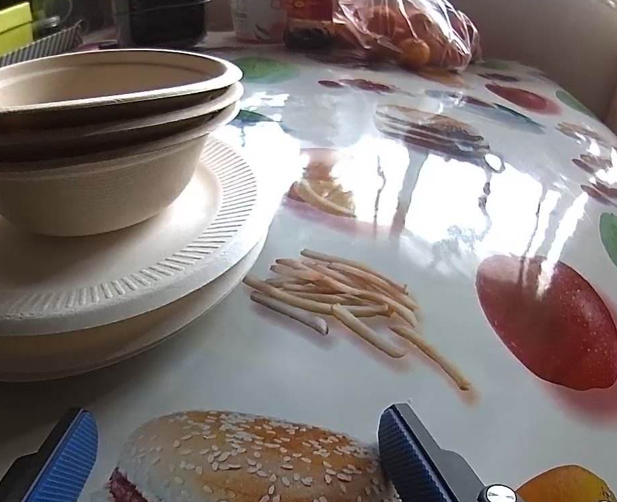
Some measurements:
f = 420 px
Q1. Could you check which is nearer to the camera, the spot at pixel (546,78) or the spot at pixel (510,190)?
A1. the spot at pixel (510,190)

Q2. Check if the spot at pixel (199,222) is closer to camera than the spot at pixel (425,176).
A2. yep

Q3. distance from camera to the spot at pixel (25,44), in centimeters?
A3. ~49.5 cm

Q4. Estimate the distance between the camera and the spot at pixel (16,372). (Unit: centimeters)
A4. ~9.9 cm

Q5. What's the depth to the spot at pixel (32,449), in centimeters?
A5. ~9.6 cm

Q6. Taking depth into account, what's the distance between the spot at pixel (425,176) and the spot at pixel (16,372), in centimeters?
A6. ~23.1 cm

